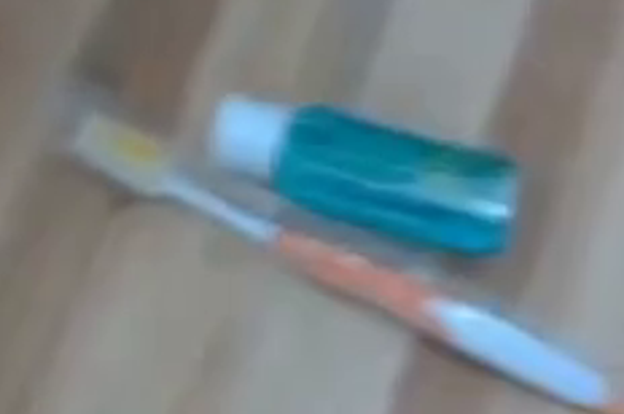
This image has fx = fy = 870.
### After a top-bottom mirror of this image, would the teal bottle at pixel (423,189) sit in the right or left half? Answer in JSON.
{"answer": "right"}

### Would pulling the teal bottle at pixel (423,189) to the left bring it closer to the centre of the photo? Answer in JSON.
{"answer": "yes"}

